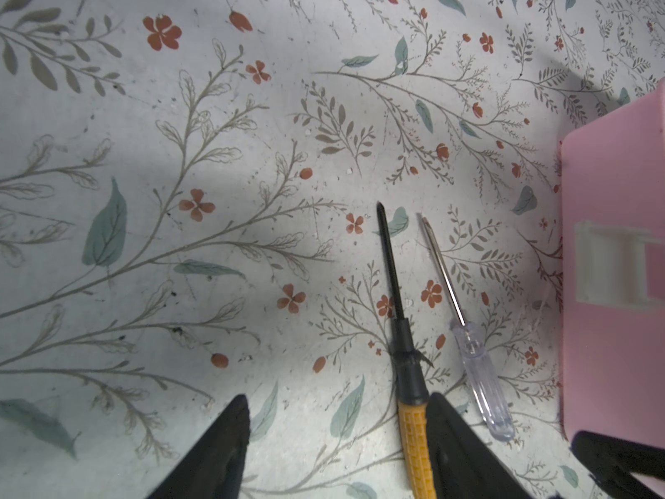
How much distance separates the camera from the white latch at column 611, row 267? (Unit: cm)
Close to 17.4 cm.

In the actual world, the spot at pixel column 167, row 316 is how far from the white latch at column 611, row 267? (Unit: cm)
Approximately 25.5 cm.

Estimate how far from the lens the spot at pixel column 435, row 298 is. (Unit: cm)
It's about 18.3 cm away.

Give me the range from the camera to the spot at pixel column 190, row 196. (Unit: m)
Estimated at 0.134 m.

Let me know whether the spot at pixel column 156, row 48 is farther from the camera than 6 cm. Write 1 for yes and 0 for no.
1

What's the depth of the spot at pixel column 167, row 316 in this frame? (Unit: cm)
The camera is 12.6 cm from the spot at pixel column 167, row 316.

